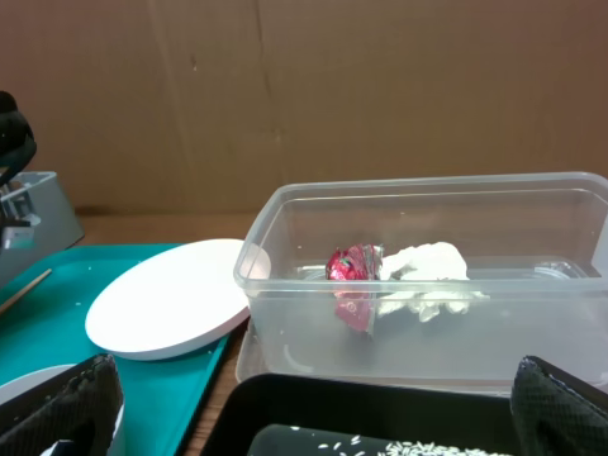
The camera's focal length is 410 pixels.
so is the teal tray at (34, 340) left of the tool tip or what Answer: Yes.
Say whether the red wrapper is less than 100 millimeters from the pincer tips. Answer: No.
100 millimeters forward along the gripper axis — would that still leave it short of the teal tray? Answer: Yes.
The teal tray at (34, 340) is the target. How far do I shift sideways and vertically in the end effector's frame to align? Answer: Left: 282 millimeters, down: 202 millimeters.
